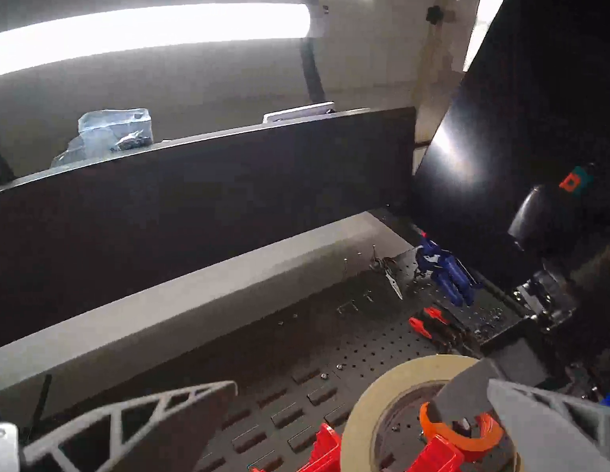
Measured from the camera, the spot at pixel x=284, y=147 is 32.6 in away.
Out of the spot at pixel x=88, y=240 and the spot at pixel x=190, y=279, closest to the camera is the spot at pixel x=88, y=240.
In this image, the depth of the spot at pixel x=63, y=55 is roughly 25.8 in.
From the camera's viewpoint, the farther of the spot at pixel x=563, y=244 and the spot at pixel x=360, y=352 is the spot at pixel x=360, y=352.
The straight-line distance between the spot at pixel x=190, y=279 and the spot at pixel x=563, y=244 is 37.4 in.
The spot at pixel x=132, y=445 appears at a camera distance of 2.8 in.
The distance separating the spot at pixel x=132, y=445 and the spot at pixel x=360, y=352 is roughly 27.3 in.
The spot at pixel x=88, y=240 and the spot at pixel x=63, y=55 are 12.8 in apart.
